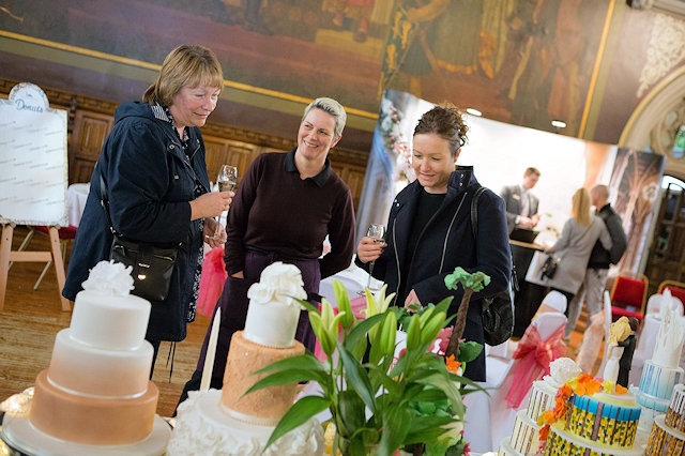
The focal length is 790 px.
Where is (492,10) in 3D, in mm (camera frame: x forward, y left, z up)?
(11812, -2244, 3250)

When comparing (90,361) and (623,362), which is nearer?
(90,361)

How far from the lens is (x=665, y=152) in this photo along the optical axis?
499 inches

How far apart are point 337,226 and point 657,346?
158 cm

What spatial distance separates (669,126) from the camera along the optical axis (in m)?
12.6

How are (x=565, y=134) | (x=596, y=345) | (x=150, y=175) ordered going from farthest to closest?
(x=565, y=134) → (x=596, y=345) → (x=150, y=175)

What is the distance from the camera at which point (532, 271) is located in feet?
33.7

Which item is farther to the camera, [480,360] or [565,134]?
[565,134]

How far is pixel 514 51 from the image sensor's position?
12.0m

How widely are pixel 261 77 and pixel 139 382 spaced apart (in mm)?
9672

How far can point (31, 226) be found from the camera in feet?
21.4

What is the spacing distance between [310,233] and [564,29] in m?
10.0

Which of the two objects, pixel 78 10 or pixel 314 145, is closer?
pixel 314 145

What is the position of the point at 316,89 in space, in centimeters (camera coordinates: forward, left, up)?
(1102, 36, 193)

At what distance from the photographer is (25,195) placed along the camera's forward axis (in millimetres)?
5957

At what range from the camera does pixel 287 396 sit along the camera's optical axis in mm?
1329

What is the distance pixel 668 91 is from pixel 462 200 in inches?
439

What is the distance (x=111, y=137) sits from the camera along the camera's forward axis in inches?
109

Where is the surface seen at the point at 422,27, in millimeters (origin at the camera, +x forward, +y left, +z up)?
(11438, -1152, 2899)

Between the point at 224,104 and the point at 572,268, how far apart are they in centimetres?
499

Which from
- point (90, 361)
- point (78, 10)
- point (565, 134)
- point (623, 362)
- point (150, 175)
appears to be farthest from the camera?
point (565, 134)

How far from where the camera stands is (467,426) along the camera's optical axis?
335 centimetres

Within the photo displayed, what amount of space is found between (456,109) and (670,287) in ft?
33.8
